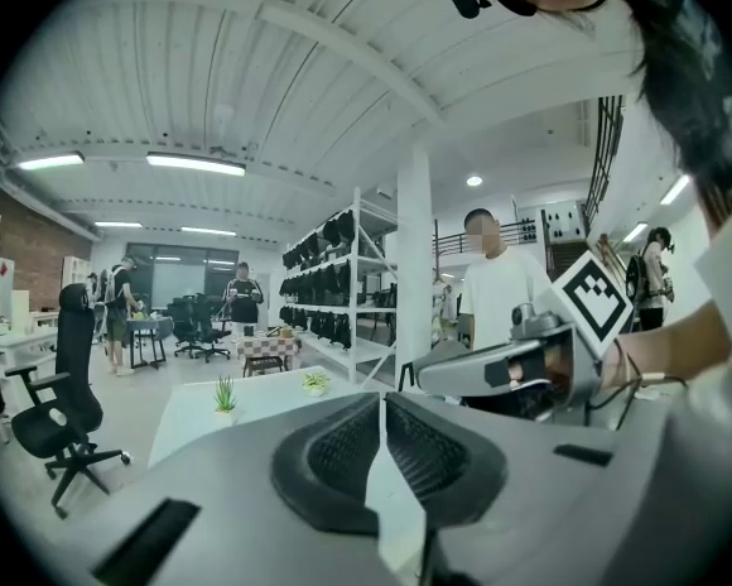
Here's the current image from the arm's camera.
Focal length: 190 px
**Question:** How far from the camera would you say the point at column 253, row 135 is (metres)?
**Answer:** 1.67 meters.

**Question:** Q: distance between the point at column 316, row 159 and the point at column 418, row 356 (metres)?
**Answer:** 2.67 meters.

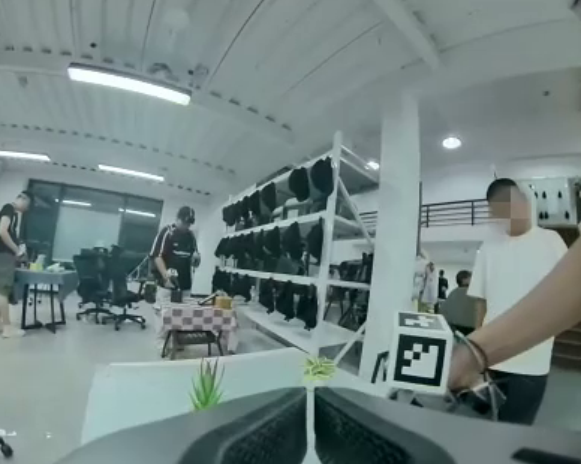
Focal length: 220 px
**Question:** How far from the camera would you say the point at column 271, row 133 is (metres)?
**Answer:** 2.80 meters.

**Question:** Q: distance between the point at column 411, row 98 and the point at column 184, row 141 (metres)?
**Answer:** 3.27 meters.

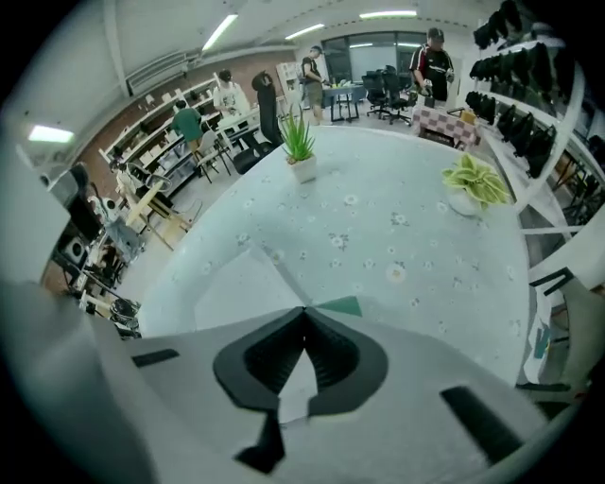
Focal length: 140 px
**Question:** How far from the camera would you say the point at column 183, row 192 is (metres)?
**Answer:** 2.54 meters.

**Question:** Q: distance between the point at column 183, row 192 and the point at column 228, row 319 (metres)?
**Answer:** 3.70 meters.

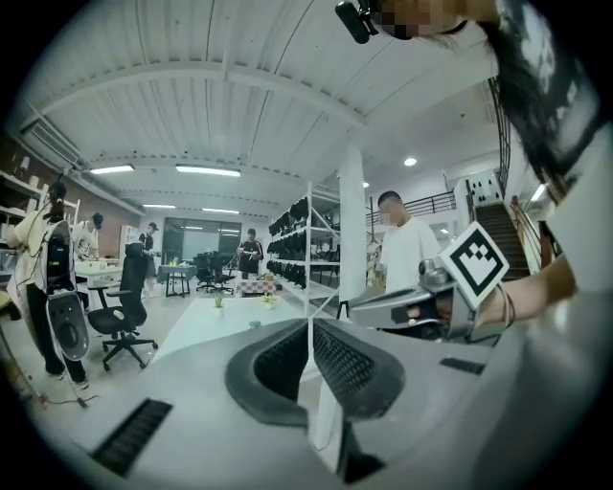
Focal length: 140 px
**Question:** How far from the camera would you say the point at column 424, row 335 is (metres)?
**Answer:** 0.12 meters.

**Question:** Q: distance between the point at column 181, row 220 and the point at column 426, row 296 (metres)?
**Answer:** 6.54 meters.

